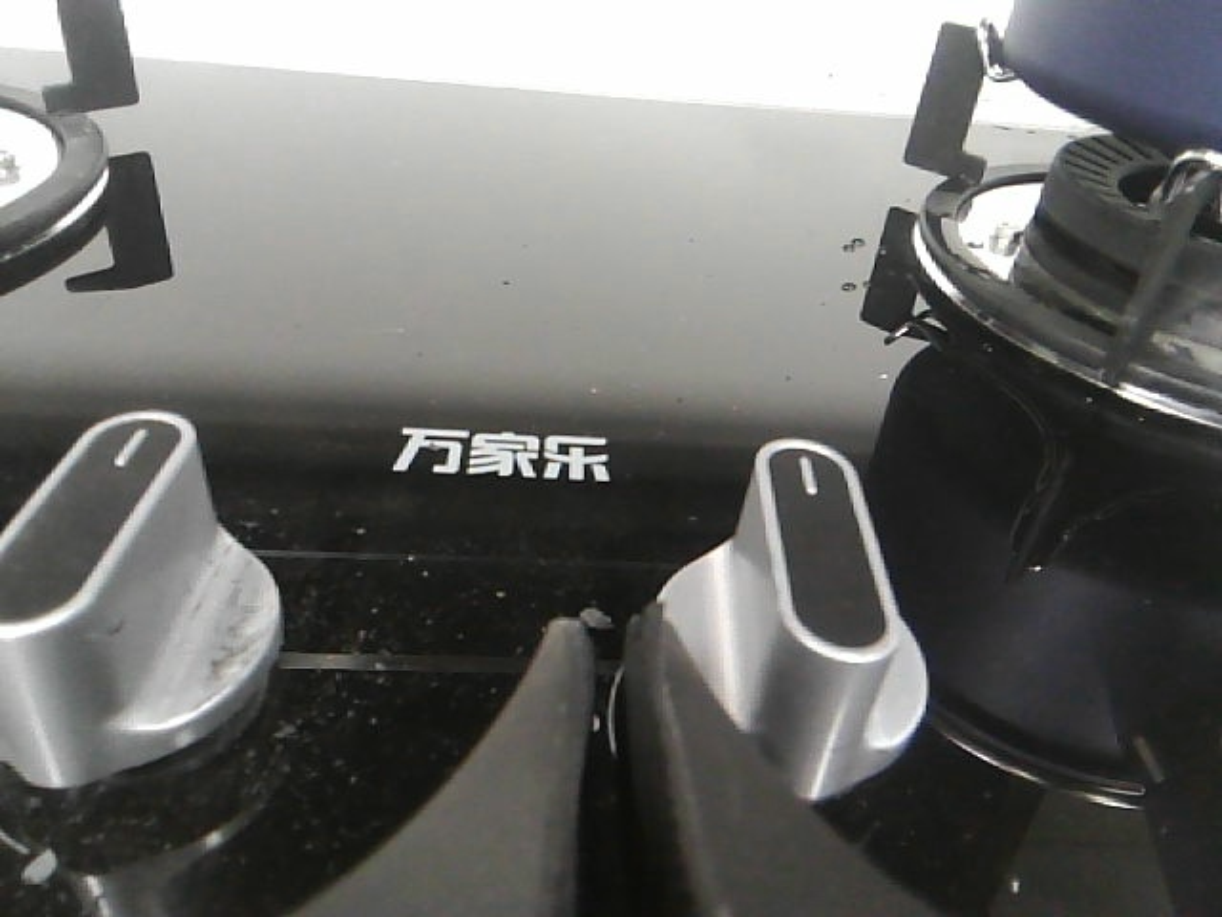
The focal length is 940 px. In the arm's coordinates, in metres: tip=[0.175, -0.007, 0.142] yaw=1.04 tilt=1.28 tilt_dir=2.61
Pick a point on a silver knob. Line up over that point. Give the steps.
Silver knob: pixel (812, 614)
Going straight down, the gripper lands at: (608, 688)
Error right in the picture ≈ 0.026 m
Error up in the picture ≈ 0.008 m
Picture right, in the arm's axes = (cos(yaw), sin(yaw)) = (cos(1.04), sin(1.04)) = (0.506, 0.862)
Picture up, in the arm's axes = (-sin(yaw), cos(yaw)) = (-0.862, 0.506)
Move = error right * picture right + error up * picture up = 0.026 * (0.506, 0.862) + 0.008 * (-0.862, 0.506) = (0.006, 0.026) m
New position = tip + move = (0.175, -0.007) + (0.006, 0.026) = (0.181, 0.019) m
Length of the move = sqrt(0.006^2 + 0.026^2) = 0.027 m
Lined up to begin with (within 0.02 m)? 0.027 >= 0.02, so no
